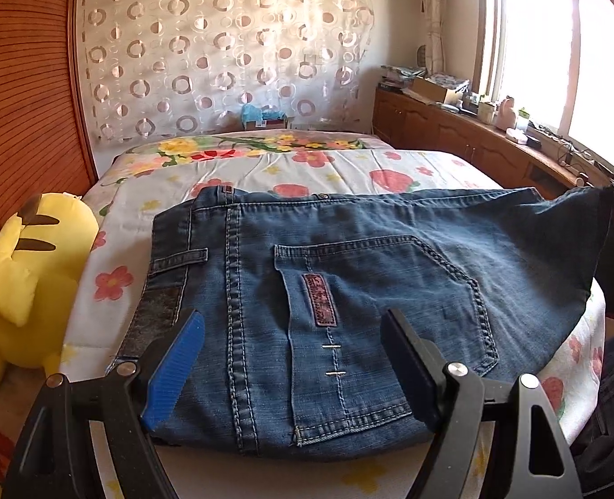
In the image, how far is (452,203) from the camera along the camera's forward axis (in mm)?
330

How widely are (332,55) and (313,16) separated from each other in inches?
13.95

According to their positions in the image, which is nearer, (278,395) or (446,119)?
(278,395)

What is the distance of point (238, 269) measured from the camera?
200mm

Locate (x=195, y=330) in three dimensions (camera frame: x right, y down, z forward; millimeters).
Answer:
(-44, 32, 100)

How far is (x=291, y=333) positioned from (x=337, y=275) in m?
0.067

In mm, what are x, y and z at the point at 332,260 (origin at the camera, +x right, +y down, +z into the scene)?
(20, 9, 222)

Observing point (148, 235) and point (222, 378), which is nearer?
point (222, 378)

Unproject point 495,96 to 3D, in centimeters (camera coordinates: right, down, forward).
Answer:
(135.5, -106.3, 139.9)

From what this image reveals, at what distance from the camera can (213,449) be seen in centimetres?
11.3

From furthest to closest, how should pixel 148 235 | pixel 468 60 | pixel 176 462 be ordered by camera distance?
pixel 468 60
pixel 148 235
pixel 176 462

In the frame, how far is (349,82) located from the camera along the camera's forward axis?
191.3cm

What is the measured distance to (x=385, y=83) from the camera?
1903 mm

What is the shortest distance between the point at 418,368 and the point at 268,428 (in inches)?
3.49

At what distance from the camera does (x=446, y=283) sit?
0.710 ft

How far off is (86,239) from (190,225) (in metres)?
0.412

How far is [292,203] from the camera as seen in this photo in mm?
261

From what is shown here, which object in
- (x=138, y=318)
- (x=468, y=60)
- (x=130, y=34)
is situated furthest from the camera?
(x=468, y=60)

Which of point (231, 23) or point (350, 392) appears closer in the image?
point (350, 392)

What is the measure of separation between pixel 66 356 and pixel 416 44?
9.078 feet

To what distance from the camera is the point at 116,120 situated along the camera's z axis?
148.1 cm

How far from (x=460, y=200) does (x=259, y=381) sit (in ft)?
1.104

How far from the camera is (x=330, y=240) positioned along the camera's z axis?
236mm
